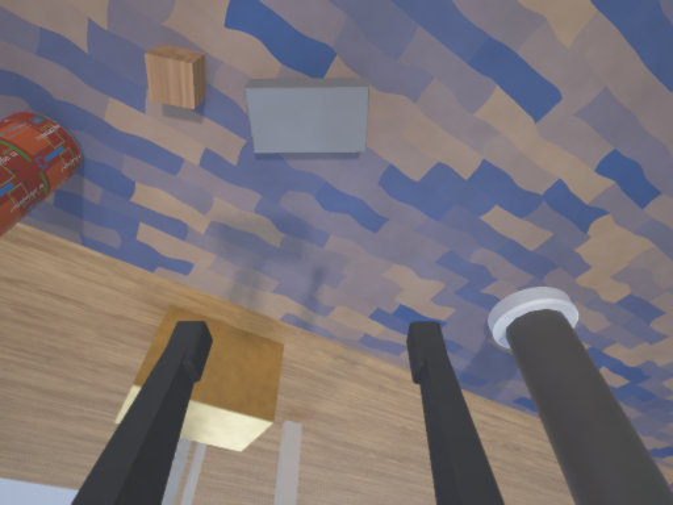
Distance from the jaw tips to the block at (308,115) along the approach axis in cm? about 17.7 cm
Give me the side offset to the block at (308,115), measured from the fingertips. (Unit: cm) left: 1.3 cm
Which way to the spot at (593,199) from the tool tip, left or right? right
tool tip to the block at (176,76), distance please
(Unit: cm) about 19.7 cm
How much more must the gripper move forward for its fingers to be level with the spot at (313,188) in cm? about 20.0 cm
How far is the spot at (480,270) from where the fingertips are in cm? about 30.2 cm
